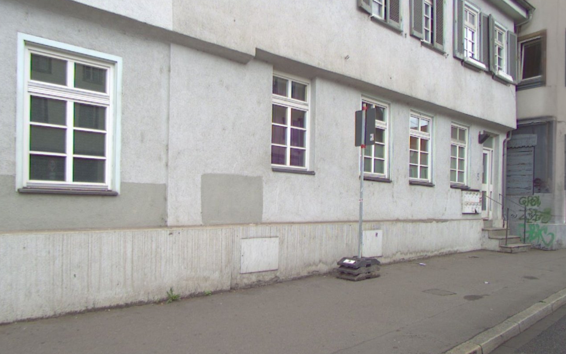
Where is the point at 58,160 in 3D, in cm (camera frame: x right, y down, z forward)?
(-275, -20, 515)

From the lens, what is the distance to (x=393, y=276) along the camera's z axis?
804 cm

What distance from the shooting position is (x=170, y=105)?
241 inches

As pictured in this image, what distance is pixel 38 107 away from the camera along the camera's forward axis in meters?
4.99

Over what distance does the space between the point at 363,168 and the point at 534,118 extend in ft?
26.3

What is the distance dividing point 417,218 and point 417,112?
2486 mm

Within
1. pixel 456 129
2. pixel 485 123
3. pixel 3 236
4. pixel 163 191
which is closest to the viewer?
pixel 3 236

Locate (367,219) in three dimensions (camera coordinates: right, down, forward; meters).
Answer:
(1.70, 0.85, 9.23)

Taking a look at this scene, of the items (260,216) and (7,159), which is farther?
(260,216)

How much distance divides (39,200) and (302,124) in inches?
191

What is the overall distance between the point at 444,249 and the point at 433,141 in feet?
8.72

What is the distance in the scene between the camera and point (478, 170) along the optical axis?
1339 centimetres

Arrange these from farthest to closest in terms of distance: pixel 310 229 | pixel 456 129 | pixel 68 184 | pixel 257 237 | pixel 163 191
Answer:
pixel 456 129 > pixel 310 229 > pixel 257 237 > pixel 163 191 > pixel 68 184

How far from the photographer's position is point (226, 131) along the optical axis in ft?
22.5

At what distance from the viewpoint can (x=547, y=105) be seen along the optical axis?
14.5 m

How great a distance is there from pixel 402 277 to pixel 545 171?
353 inches

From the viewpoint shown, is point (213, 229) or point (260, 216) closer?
point (213, 229)

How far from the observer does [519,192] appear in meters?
15.1

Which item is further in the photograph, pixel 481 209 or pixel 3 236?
pixel 481 209

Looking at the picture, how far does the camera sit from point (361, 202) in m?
9.36

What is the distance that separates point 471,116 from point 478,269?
5.21 metres

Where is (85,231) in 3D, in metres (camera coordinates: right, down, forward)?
(-2.38, 0.63, 5.07)

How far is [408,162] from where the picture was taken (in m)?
10.9
